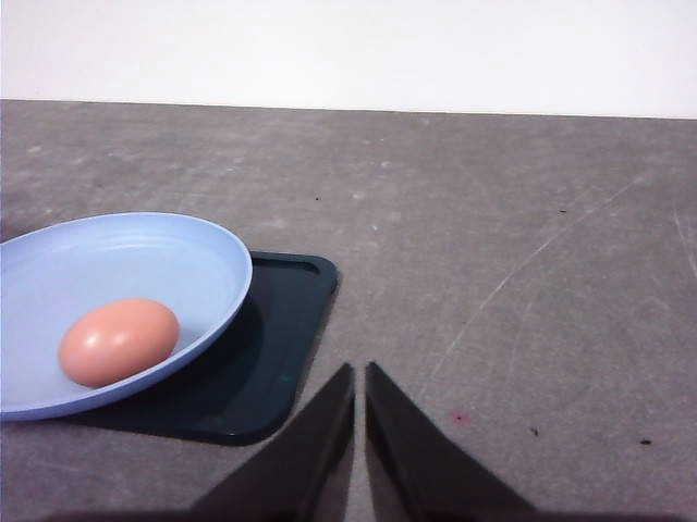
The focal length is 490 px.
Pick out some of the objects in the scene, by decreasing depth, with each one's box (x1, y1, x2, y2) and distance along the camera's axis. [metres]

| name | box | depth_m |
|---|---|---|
| light blue plate | [0, 213, 252, 420] | 0.352 |
| black tray | [68, 252, 338, 445] | 0.270 |
| orange egg | [58, 298, 180, 387] | 0.250 |

